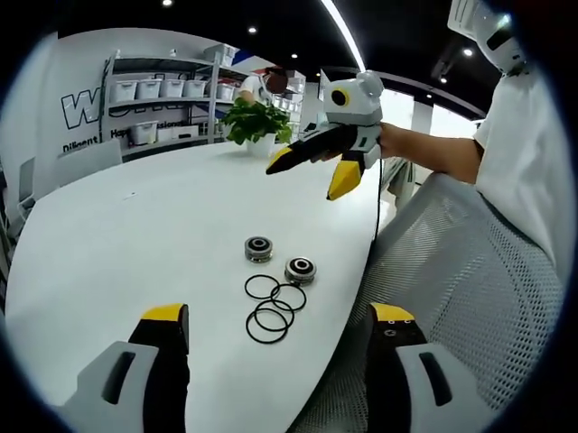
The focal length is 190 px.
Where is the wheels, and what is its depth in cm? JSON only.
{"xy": [259, 248], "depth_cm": 26.6}
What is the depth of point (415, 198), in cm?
29.8
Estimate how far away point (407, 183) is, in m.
0.890
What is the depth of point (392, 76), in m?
3.273
